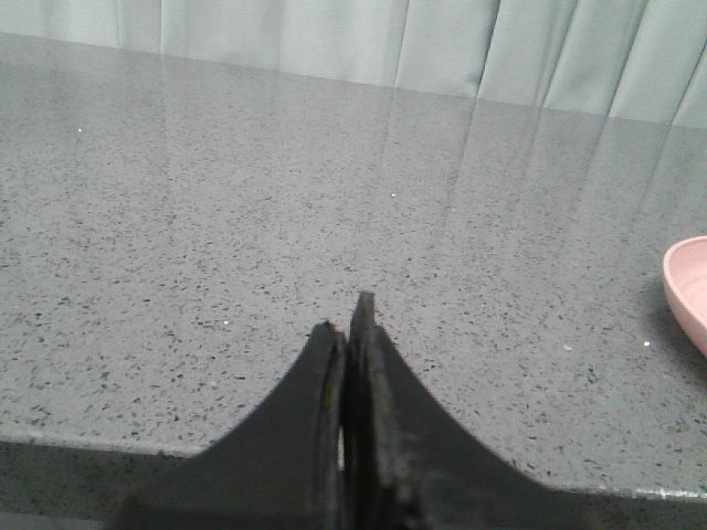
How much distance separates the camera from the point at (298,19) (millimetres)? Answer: approx. 715mm
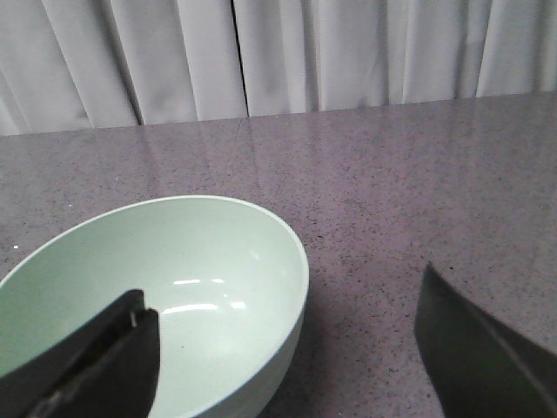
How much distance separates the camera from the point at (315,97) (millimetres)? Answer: approx. 742mm
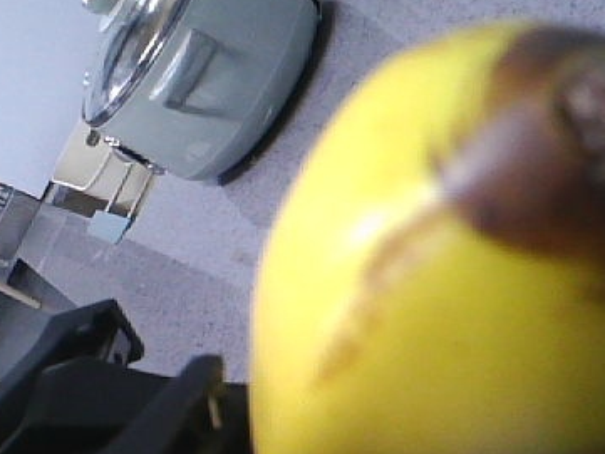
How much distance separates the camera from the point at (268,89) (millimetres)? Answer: approx. 722mm
